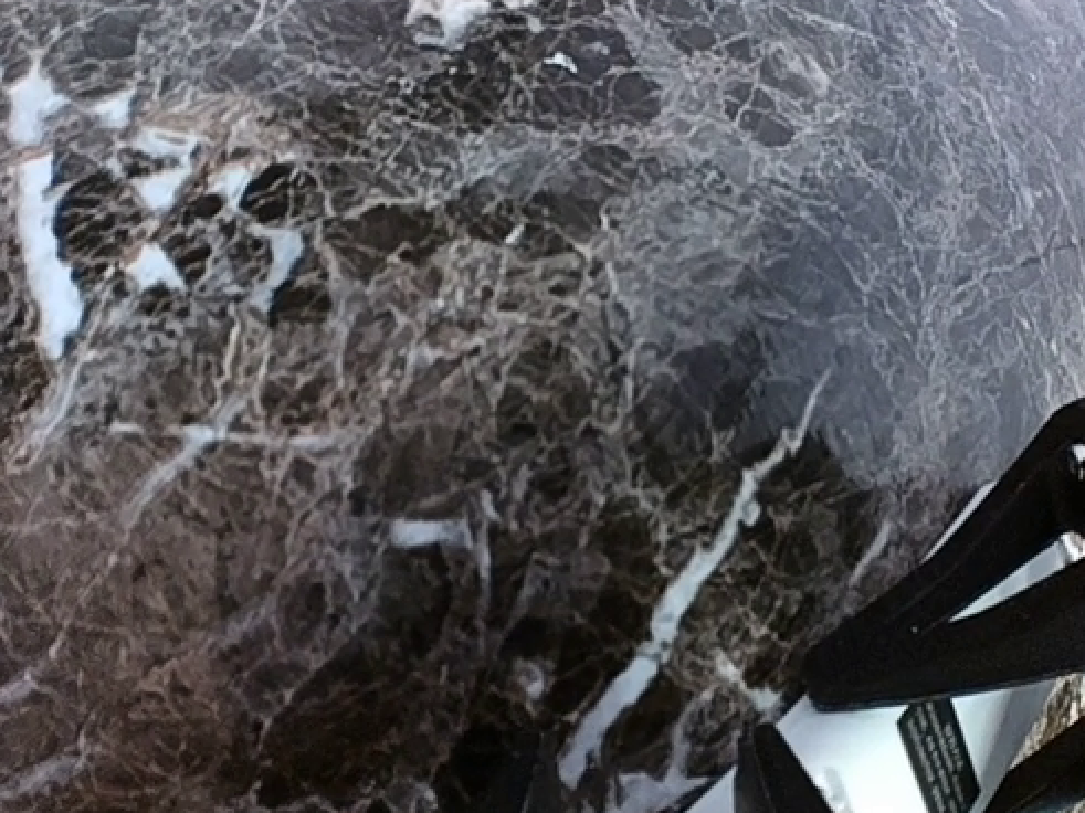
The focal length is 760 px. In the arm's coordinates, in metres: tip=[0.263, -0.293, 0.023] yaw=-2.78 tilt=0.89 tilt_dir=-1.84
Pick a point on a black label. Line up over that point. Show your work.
Black label: pixel (931, 732)
Going straight down, the gripper lands at: (595, 742)
Offset right in the image ≈ 0.060 m
Offset up in the image ≈ -0.008 m
Image right, in the arm's axes = (cos(yaw), sin(yaw)) = (cos(-2.78), sin(-2.78)) = (-0.935, -0.354)
Image up, in the arm's axes = (-sin(yaw), cos(yaw)) = (0.354, -0.935)
Move = offset right · image right + offset up · image up = 0.060 · (-0.935, -0.354) + (-0.008) · (0.354, -0.935) = (-0.059, -0.014) m
Goal = tip + move = (0.263, -0.293) + (-0.059, -0.014) = (0.204, -0.307) m
Length of the move = √((-0.059)² + (-0.014)²) = 0.061 m
Lined up before moving (within 0.02 m)? 0.061 ≥ 0.02, so no
